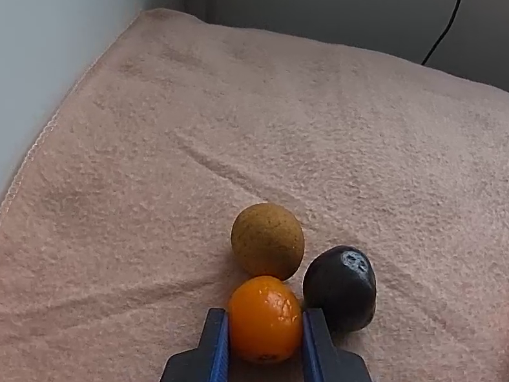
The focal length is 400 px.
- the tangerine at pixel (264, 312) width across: 2.1cm.
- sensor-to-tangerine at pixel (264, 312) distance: 11.1cm.
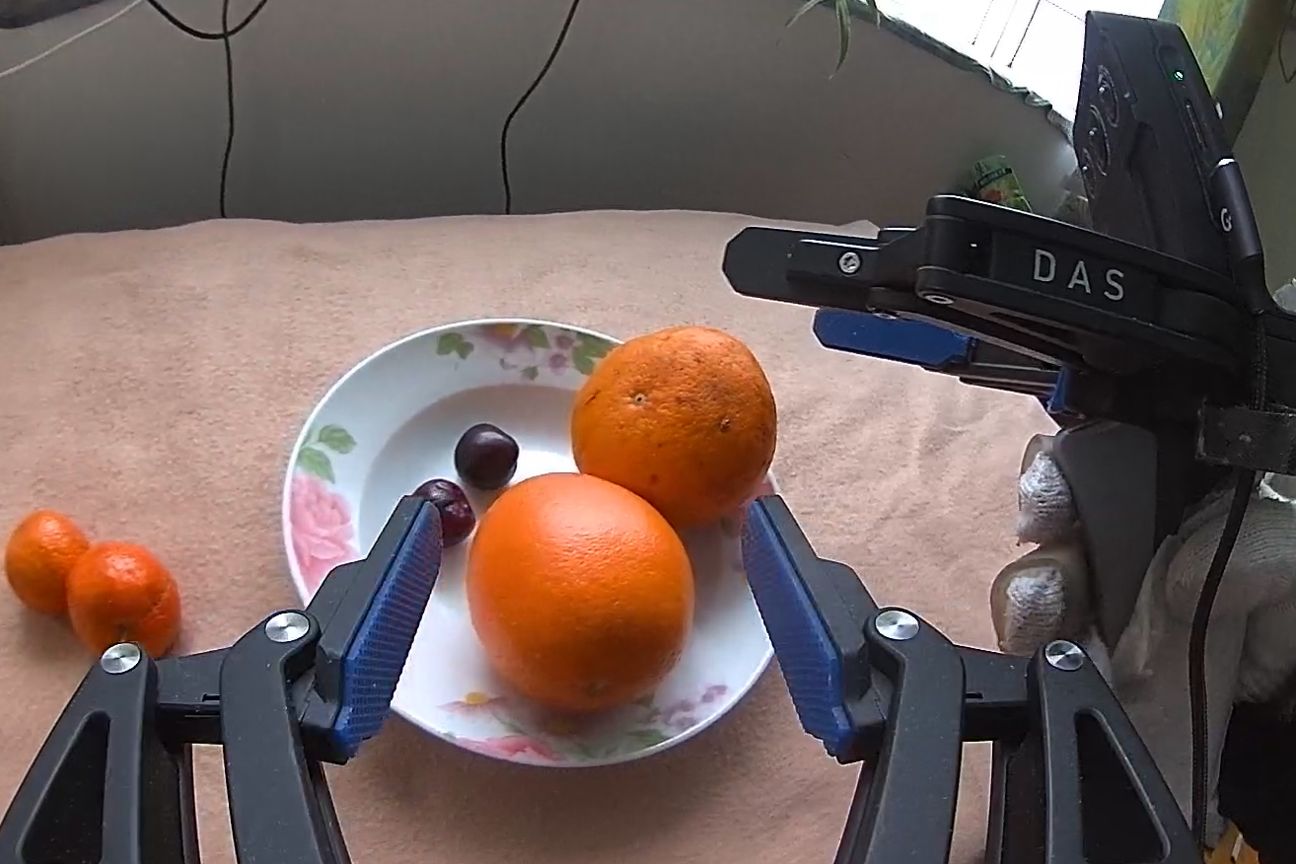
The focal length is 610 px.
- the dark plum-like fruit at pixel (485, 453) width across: 2.3cm.
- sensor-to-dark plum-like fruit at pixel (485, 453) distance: 21.6cm.
